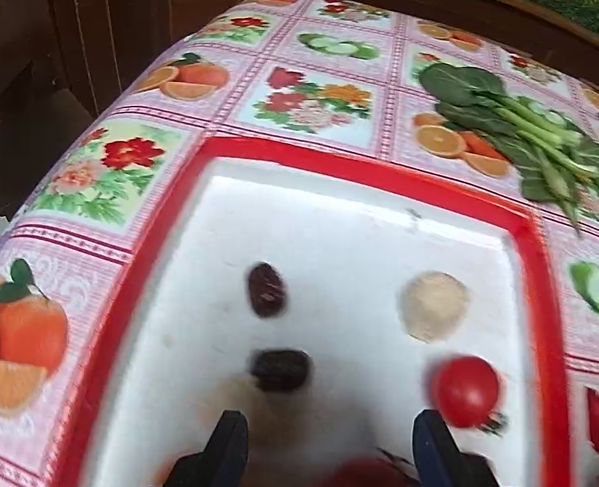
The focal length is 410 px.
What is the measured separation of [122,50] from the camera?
46.13 inches

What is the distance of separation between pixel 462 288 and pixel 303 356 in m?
0.083

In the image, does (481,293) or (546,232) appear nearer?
(481,293)

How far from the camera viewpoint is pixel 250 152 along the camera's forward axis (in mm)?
230

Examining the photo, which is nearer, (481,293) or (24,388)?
(24,388)

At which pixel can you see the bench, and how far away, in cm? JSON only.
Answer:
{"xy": [32, 138], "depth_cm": 73.3}

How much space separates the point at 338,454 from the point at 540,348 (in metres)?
0.117

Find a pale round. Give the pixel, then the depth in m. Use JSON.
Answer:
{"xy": [432, 305], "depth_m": 0.177}

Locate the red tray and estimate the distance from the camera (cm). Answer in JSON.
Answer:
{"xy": [541, 282], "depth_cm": 19.5}

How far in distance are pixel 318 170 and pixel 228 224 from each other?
0.194ft

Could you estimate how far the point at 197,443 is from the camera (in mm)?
149

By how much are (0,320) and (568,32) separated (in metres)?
1.355

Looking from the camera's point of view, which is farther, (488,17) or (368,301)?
(488,17)

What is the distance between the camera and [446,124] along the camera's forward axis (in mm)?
323

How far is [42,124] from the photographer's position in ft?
2.509

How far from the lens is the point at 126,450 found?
0.144 m

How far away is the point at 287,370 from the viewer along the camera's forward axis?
0.520 ft

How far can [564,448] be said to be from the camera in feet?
0.440

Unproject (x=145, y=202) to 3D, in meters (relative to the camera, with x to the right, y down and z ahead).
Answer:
(-0.090, -0.026, 0.228)

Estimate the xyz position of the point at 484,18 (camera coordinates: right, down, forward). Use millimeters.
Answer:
(493, -660, 946)
